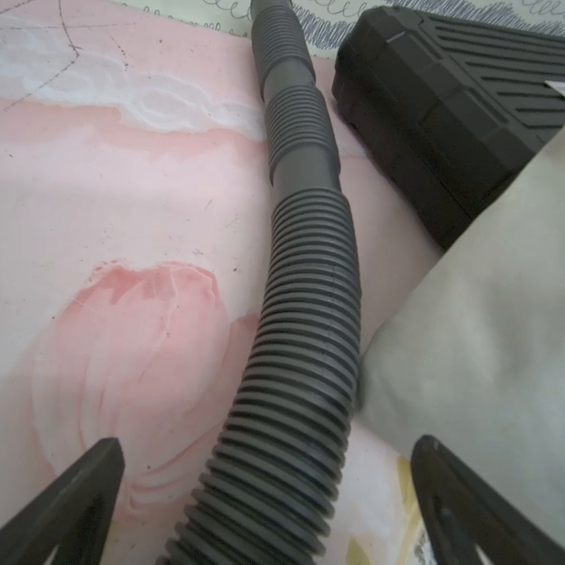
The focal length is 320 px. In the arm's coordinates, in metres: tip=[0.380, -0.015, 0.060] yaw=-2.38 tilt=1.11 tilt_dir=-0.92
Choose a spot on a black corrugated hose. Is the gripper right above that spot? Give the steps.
Black corrugated hose: at (258, 512)
Spot straight below the gripper: (263, 457)
Offset right in the picture ≈ -0.001 m
Offset up in the picture ≈ -0.013 m
Picture right, in the arm's axes = (cos(yaw), sin(yaw)) = (cos(-2.38), sin(-2.38)) = (-0.724, -0.690)
Picture up, in the arm's axes = (-sin(yaw), cos(yaw)) = (0.690, -0.724)
Move = offset right × picture right + offset up × picture up = -0.001 × (-0.724, -0.690) + (-0.013) × (0.690, -0.724) = (-0.008, 0.010) m
New position = tip + move = (0.380, -0.015) + (-0.008, 0.010) = (0.372, -0.005) m
Length of the move = √((-0.008)² + 0.010²) = 0.013 m
Lined up (within 0.02 m)? 0.013 < 0.02, so yes
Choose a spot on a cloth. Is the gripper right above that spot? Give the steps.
Cloth: at (547, 354)
Spot straight below the gripper: (263, 457)
Offset right in the picture ≈ 0.081 m
Offset up in the picture ≈ 0.025 m
Picture right, in the arm's axes = (cos(yaw), sin(yaw)) = (cos(-2.38), sin(-2.38)) = (-0.724, -0.690)
Picture up, in the arm's axes = (-sin(yaw), cos(yaw)) = (0.690, -0.724)
Move = offset right × picture right + offset up × picture up = 0.081 × (-0.724, -0.690) + 0.025 × (0.690, -0.724) = (-0.041, -0.074) m
New position = tip + move = (0.380, -0.015) + (-0.041, -0.074) = (0.339, -0.089) m
Length of the move = √((-0.041)² + (-0.074)²) = 0.085 m
Lined up (within 0.02 m)? 0.085 ≥ 0.02, so no
